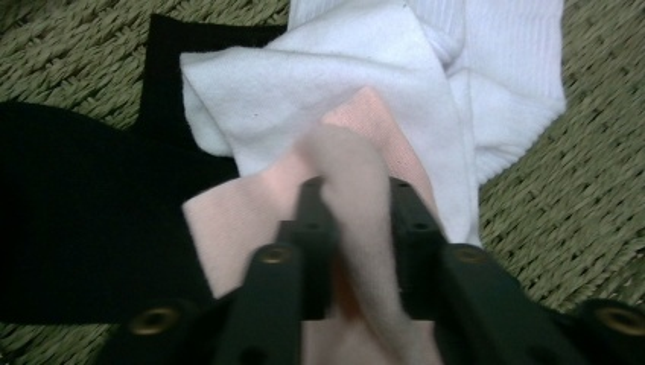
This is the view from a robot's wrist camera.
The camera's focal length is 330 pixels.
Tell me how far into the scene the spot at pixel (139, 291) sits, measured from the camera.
about 0.125 m

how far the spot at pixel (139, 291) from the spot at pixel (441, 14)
about 0.158 m

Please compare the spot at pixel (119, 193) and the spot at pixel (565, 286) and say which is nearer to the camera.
the spot at pixel (119, 193)

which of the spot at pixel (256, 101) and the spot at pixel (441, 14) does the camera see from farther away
the spot at pixel (441, 14)

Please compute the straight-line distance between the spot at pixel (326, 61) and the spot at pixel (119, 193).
about 0.088 m

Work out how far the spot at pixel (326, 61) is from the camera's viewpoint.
about 0.107 m

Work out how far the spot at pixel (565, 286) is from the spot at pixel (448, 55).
about 0.119 m

